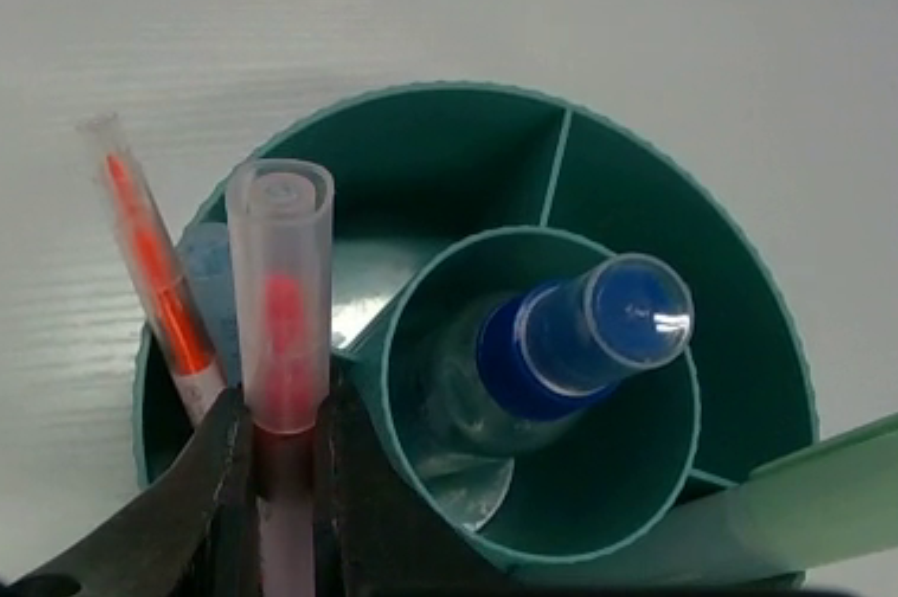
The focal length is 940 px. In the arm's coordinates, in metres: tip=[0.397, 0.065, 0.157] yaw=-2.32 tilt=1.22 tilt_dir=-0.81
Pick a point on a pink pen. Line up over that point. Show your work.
Pink pen: at (283, 292)
Going straight down, the gripper lands at: (294, 407)
Gap right in the picture ≈ -0.005 m
Gap up in the picture ≈ 0.007 m
Picture right, in the arm's axes = (cos(yaw), sin(yaw)) = (cos(-2.32), sin(-2.32)) = (-0.681, -0.732)
Picture up, in the arm's axes = (-sin(yaw), cos(yaw)) = (0.732, -0.681)
Move = gap right × picture right + gap up × picture up = -0.005 × (-0.681, -0.732) + 0.007 × (0.732, -0.681) = (0.009, -0.001) m
Target = tip + move = (0.397, 0.065) + (0.009, -0.001) = (0.406, 0.064) m
Length of the move = √(0.009² + (-0.001)²) = 0.009 m
Lined up to begin with (within 0.02 m)? 0.009 < 0.02, so yes
